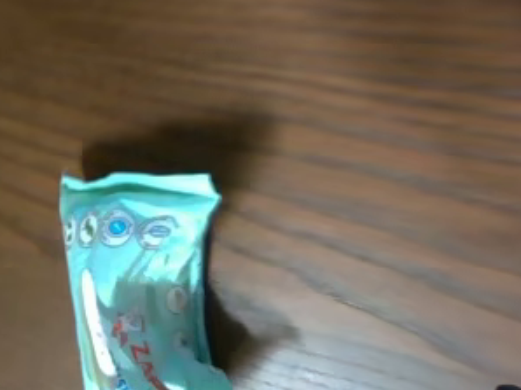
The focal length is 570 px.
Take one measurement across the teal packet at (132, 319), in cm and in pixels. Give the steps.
True span: about 5.1 cm
Opposite edges: (76, 323), (204, 314)
Span in pixels = sqrt((204 - 76)^2 + (323 - 314)^2) = 128 px
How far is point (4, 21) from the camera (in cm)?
25.9
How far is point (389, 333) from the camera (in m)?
0.201
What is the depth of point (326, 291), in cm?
20.9
